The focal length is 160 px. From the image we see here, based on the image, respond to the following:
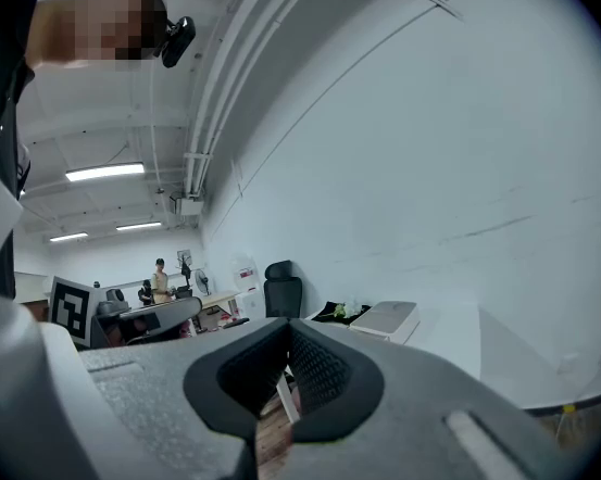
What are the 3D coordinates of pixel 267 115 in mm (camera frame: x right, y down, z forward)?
(-306, -1218, 1369)

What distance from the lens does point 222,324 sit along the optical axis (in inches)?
78.36

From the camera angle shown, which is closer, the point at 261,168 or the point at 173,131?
the point at 261,168

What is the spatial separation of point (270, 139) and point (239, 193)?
0.904 m

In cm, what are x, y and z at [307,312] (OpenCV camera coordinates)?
(5.9, 61.8, 134.1)

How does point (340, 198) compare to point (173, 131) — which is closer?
point (340, 198)

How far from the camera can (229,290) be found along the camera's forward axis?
10.636 feet

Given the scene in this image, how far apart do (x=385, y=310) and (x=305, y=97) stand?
143.6cm

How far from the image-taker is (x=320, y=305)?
120.6cm

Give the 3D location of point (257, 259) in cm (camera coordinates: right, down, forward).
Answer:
(-52.0, 22.8, 192.0)

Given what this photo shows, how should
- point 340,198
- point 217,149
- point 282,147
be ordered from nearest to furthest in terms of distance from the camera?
point 340,198
point 282,147
point 217,149

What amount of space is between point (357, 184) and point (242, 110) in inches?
74.58

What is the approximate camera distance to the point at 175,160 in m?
2.525

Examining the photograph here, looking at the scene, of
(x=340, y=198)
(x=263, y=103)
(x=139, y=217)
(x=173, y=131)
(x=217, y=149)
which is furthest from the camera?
(x=139, y=217)

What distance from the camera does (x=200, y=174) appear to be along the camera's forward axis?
215.3 cm

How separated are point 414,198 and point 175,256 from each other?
231.93 inches

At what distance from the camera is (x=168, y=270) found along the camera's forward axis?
4.232 metres

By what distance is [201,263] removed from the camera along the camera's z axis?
4.945 meters

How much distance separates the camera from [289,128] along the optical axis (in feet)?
3.849

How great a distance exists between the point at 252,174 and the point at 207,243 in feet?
11.341

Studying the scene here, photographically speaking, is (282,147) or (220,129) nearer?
(282,147)

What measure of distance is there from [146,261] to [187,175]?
3.794 metres

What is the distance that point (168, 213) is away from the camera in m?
3.558
